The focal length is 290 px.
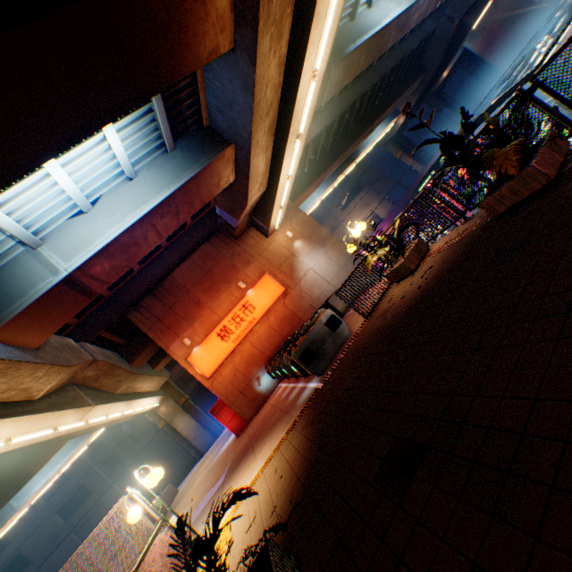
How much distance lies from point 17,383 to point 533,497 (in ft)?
38.6

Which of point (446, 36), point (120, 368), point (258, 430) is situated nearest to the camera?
point (258, 430)

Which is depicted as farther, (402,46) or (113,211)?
(402,46)

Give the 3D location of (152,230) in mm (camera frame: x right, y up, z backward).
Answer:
(-4836, 2022, -10352)

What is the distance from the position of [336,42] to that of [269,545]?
1836 centimetres

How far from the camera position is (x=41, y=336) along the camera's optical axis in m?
9.30

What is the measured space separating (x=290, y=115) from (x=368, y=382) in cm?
928

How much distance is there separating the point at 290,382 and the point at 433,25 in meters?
38.5

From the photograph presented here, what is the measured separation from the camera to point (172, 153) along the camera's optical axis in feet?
34.0

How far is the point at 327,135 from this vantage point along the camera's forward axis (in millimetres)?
24922

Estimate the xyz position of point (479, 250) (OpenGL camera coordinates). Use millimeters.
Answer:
(3343, 610, -4941)

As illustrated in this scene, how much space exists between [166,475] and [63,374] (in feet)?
109

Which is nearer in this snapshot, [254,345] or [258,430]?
[258,430]

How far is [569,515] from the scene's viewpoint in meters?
1.50

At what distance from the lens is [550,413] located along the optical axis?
1.95m

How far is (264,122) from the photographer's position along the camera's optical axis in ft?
32.8

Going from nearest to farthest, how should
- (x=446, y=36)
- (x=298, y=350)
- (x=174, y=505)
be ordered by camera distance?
(x=298, y=350), (x=174, y=505), (x=446, y=36)

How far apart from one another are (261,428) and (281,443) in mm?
4186

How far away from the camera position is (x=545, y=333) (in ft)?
8.08

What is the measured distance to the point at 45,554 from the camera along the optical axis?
30.0m

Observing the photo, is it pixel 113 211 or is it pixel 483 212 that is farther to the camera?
pixel 113 211

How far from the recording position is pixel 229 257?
1761 centimetres

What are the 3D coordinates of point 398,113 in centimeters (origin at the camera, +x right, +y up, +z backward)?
(1467, 2250, -3741)
